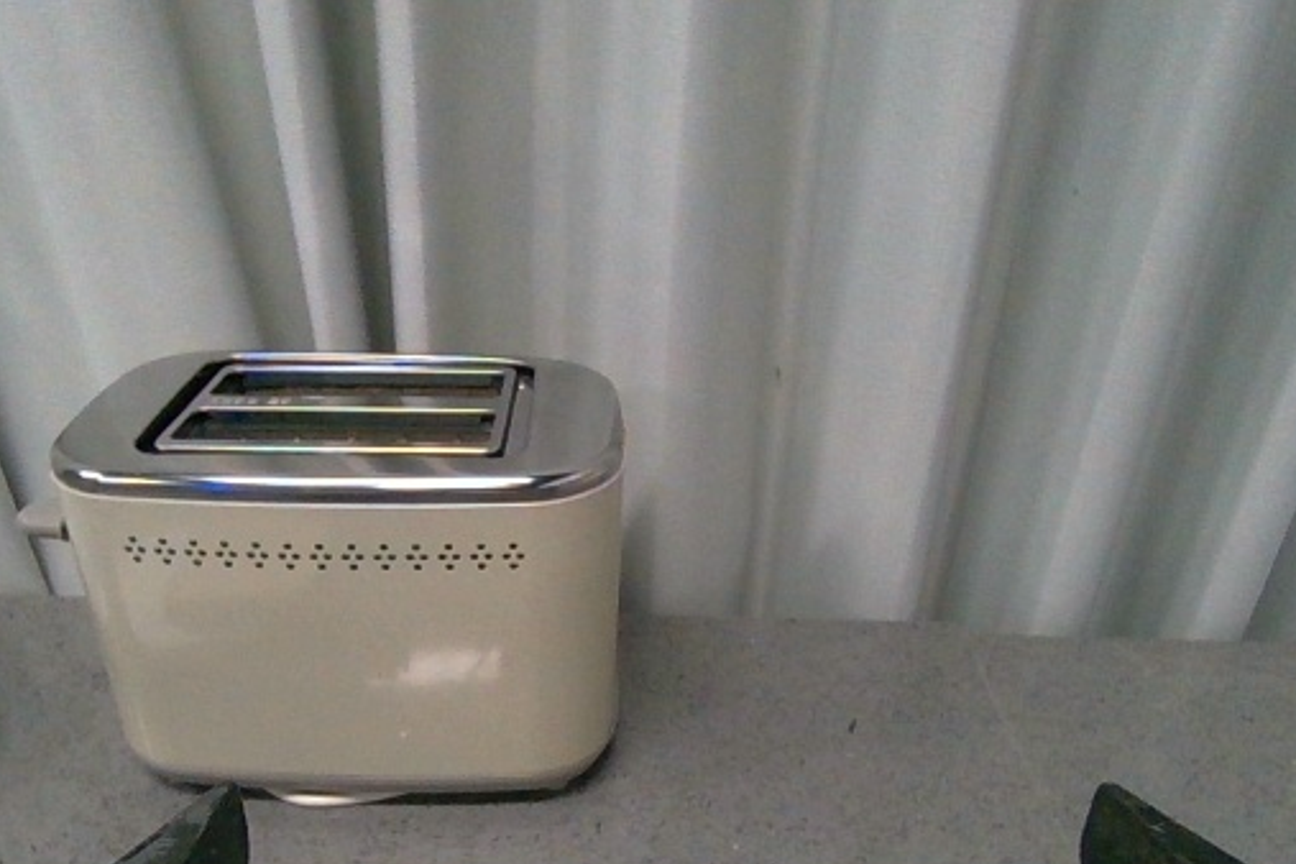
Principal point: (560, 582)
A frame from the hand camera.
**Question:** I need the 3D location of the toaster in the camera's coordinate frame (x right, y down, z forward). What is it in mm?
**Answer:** (-88, -11, 427)

